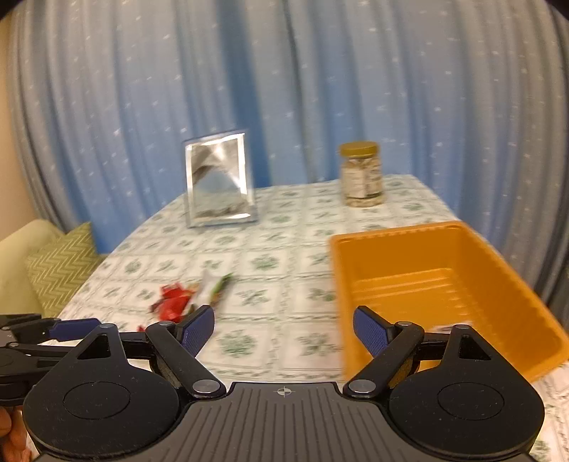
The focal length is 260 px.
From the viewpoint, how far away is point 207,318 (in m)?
0.115

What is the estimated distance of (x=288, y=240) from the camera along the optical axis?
502 millimetres

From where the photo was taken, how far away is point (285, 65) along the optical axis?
65.1 cm

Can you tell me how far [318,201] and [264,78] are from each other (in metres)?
0.407

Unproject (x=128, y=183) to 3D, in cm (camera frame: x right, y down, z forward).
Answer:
(-62.8, -25.4, 93.2)

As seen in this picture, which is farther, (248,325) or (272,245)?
(272,245)

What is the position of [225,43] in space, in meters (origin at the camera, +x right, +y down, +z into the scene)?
(-0.189, -0.666, 0.678)

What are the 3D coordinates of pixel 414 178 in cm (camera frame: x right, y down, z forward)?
(39.5, -20.2, 71.7)

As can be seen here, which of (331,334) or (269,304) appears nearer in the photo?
(331,334)

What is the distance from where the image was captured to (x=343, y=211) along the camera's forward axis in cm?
58.1

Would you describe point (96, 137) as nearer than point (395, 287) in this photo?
No

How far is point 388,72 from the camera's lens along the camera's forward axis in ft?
2.060

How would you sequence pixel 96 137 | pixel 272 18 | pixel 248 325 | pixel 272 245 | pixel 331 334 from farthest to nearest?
1. pixel 96 137
2. pixel 272 18
3. pixel 272 245
4. pixel 248 325
5. pixel 331 334

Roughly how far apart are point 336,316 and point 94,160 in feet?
3.988

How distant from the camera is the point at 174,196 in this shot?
970mm

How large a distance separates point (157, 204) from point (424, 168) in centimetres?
103.5

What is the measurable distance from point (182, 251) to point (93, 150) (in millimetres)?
875

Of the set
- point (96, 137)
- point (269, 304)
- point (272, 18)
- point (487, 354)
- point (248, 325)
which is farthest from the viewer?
point (96, 137)

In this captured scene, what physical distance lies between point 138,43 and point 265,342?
1.061m

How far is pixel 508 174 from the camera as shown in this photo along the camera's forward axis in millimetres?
752

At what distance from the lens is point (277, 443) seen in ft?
0.132

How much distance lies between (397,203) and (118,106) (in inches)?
40.20

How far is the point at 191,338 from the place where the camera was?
0.317 feet
